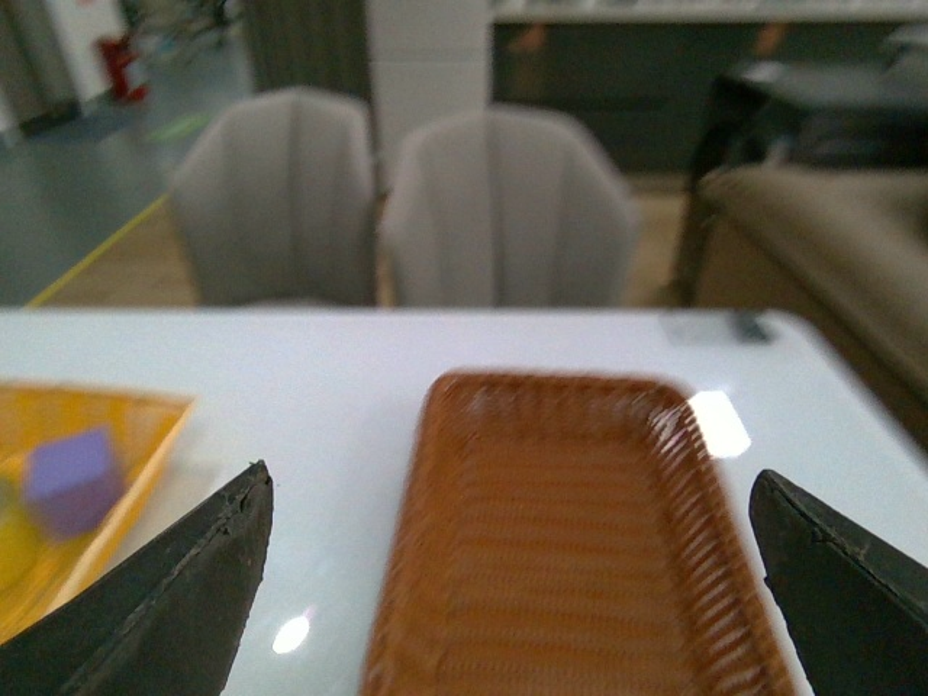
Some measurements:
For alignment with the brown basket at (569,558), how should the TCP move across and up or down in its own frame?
2.8 inches to the right, then 11.3 inches down
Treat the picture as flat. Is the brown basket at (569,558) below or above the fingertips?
below
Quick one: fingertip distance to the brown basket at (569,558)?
14.7 inches
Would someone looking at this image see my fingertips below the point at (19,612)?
no
